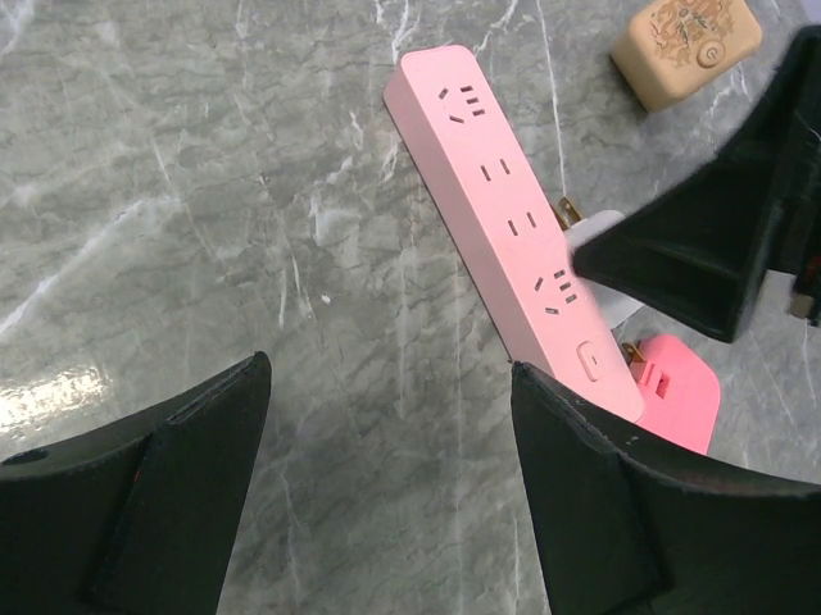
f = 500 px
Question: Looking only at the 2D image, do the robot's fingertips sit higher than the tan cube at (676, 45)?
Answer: no

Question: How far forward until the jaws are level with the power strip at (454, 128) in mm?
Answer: 127

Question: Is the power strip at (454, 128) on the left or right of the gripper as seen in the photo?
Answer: right

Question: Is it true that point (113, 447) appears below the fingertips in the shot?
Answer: yes

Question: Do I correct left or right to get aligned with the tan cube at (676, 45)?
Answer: right

